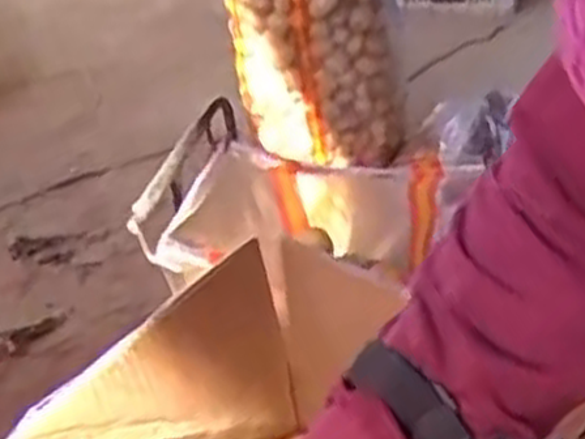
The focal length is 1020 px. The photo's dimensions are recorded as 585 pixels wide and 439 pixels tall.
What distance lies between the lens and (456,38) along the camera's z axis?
2289mm

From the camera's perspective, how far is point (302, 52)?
158.7 centimetres

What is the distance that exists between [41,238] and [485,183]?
152.4 cm

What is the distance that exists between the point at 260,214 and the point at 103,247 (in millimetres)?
824

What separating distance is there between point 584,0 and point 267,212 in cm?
76.3

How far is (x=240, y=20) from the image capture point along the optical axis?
1.61 metres

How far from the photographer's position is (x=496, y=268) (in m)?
0.41

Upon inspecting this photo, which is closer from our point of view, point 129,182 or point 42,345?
point 42,345

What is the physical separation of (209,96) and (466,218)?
6.808 feet

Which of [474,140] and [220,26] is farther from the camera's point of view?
[220,26]

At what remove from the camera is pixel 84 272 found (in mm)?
1799

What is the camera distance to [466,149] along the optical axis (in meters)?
1.12

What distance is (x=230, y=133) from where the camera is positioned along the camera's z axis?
3.290 feet

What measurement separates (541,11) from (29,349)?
1.41 meters

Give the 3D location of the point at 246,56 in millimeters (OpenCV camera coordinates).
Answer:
(-75, -262, 1640)

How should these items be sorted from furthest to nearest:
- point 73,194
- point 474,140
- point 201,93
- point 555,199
point 201,93, point 73,194, point 474,140, point 555,199

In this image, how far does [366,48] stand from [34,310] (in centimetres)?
69.9

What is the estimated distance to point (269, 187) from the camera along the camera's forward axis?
3.510 feet

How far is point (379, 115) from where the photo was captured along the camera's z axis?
1.72m

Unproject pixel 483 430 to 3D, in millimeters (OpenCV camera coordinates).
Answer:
(77, 84, 411)

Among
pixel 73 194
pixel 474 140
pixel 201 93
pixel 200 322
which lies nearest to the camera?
pixel 200 322

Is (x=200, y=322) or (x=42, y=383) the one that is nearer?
(x=200, y=322)

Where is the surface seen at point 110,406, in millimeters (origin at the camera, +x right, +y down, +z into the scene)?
(-117, 120, 667)
